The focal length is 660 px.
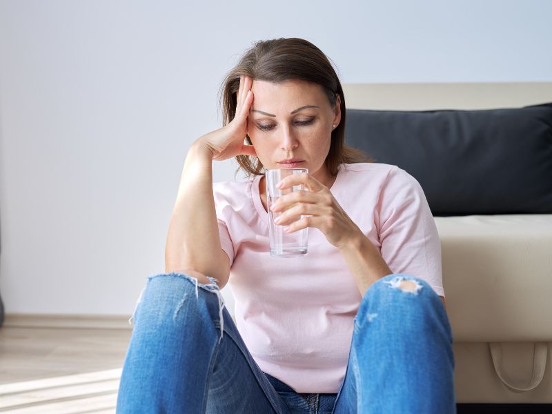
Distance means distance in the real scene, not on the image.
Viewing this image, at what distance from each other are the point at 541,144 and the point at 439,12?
81 cm

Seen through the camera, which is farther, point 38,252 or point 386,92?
point 38,252

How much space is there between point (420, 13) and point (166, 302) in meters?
2.05

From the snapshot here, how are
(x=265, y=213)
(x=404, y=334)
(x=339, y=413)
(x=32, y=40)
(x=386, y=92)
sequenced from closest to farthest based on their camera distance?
1. (x=404, y=334)
2. (x=339, y=413)
3. (x=265, y=213)
4. (x=386, y=92)
5. (x=32, y=40)

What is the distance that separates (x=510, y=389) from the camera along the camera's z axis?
1581 mm

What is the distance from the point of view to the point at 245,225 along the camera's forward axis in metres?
1.29

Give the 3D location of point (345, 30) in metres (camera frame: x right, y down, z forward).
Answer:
(0.28, -0.71, 2.65)

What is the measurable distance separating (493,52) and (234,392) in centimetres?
204

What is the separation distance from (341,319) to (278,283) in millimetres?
135

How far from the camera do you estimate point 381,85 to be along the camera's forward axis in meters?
2.40

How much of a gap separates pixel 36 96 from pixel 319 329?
2101 mm

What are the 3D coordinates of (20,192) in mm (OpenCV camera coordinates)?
(-1118, -62, 2877)

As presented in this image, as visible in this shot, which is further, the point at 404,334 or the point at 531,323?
the point at 531,323

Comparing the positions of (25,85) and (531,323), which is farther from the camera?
(25,85)

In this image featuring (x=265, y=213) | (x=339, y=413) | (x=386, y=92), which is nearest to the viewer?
(x=339, y=413)

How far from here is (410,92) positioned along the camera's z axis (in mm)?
2393

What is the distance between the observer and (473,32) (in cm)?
261

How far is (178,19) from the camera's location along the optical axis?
274 cm

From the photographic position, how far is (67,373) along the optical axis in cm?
225

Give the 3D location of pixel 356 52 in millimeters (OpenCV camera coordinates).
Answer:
(325, -626, 2658)

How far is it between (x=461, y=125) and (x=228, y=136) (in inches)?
41.2

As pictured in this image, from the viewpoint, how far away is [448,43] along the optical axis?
2.62 m

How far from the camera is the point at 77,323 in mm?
2879
